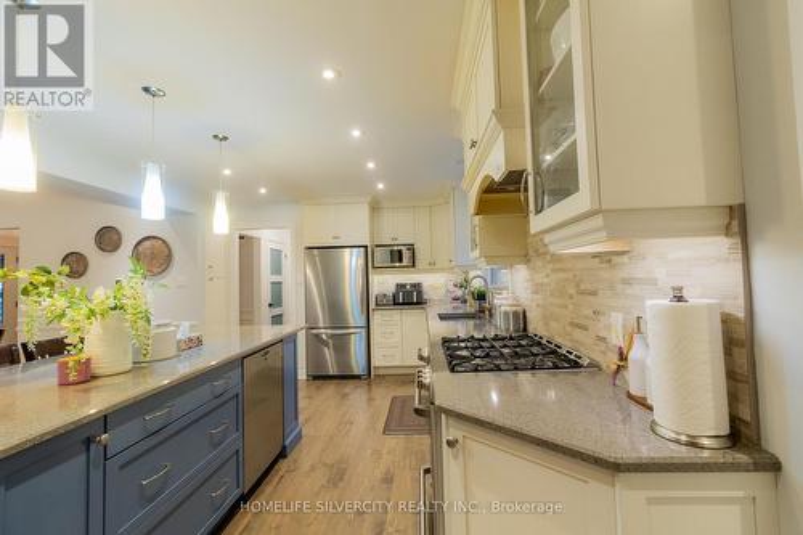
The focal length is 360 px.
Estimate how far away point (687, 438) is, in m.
0.740
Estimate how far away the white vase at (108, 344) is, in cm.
145.5
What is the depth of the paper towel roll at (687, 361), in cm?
74.8
